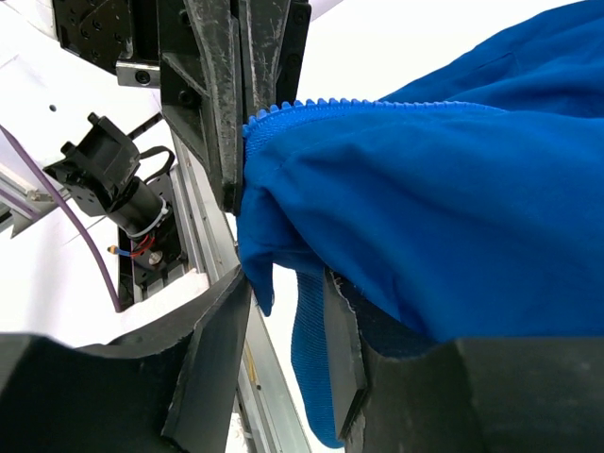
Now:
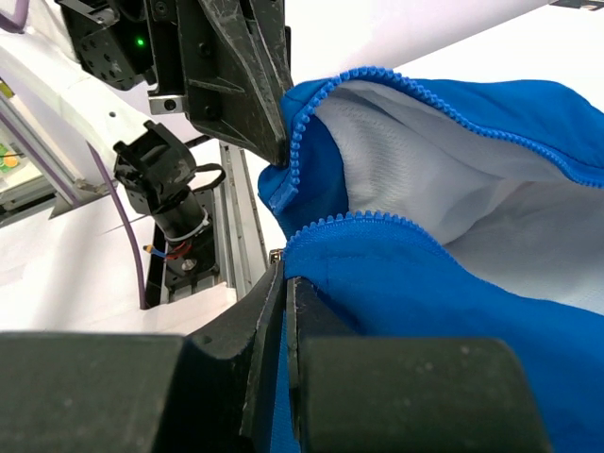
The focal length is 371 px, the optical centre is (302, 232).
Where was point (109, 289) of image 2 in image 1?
[82, 298]
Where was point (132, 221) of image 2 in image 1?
[92, 225]
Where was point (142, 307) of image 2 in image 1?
[117, 310]
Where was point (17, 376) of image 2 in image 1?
on the gripper
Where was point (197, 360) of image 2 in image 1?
on the gripper
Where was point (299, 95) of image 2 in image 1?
moved
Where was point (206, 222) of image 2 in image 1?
[165, 210]
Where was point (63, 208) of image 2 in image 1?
[23, 224]
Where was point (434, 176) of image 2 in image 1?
hidden
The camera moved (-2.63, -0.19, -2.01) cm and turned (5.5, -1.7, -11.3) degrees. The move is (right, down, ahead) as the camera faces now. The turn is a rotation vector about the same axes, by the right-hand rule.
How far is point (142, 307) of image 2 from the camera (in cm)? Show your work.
In image 1: (117, 310)
Lens distortion: small
Corrected for the turn = (117, 310) rotated by (-5.5, 1.7, 11.3) degrees = (112, 309)
Disparity in x = 112 - 142 = -30 px
Pixels from centre = 112 - 302 = -190 px
Depth = (focal length * move right - pixels from centre * move ahead) / disparity = (371 * (-2.63) - (-190) * (-2.01)) / (-30) = (-975.73 - 381.9) / (-30) = -1357.63 / (-30) = 45.3 cm
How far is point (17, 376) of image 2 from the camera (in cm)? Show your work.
In image 1: it moves with the camera, so can't triangulate
Estimated depth: about 3.2 cm
